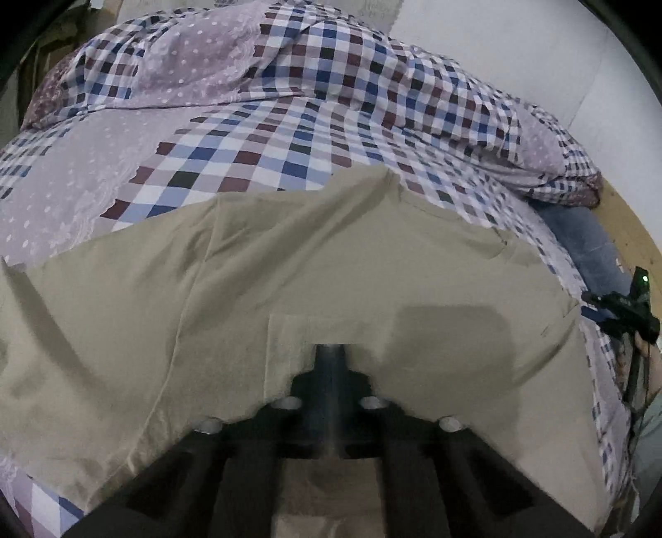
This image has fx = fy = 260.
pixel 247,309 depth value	133 millimeters
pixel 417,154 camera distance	381 millimeters
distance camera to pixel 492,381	143 millimeters
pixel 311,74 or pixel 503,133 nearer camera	Pixel 311,74
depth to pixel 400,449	58 millimeters
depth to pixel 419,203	266 millimeters
